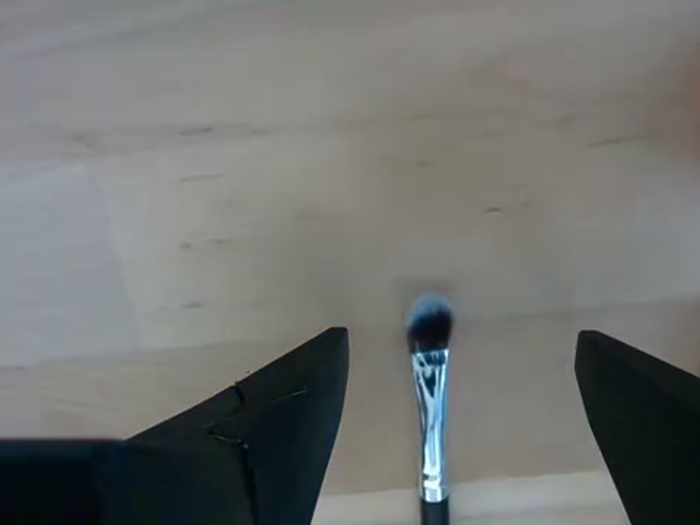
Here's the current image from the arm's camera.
[request] Sideways move to line up with the thin brush, please. I need it in meters.
[reply] 0.007 m left.
